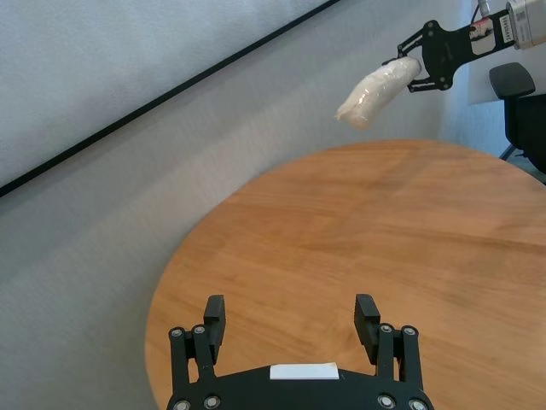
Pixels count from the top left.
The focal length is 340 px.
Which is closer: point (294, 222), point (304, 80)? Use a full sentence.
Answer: The nearer to the camera, of point (294, 222) and point (304, 80), is point (294, 222).
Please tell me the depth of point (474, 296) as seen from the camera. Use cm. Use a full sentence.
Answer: Point (474, 296) lies at roughly 35.5 centimetres from the camera.
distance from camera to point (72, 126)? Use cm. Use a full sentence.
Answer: The picture puts point (72, 126) at a depth of 50.7 centimetres.
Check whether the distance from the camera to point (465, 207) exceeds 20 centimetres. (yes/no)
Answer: Yes
